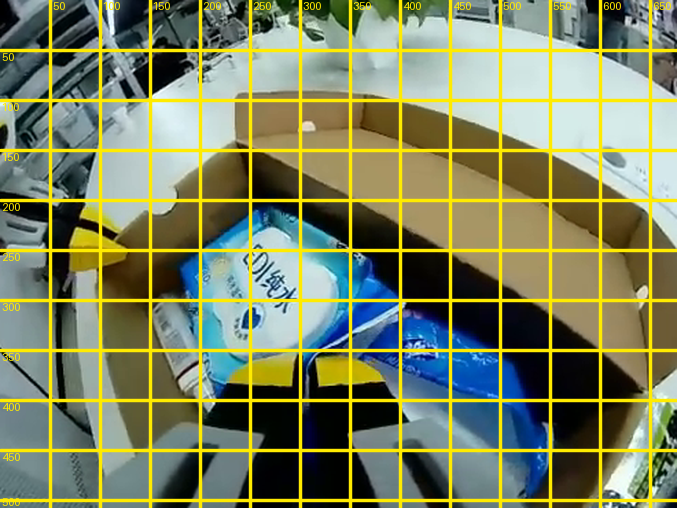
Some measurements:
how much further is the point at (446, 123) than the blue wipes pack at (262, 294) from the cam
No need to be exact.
7cm.
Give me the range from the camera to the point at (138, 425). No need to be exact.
9cm.
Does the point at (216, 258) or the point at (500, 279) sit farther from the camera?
The point at (216, 258).
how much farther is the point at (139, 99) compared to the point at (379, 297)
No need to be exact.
124cm.
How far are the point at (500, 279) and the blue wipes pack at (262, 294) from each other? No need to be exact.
12cm.
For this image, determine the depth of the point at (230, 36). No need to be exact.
432cm.
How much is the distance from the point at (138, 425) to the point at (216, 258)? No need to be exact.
12cm.
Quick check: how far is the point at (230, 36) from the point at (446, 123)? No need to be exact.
630cm.
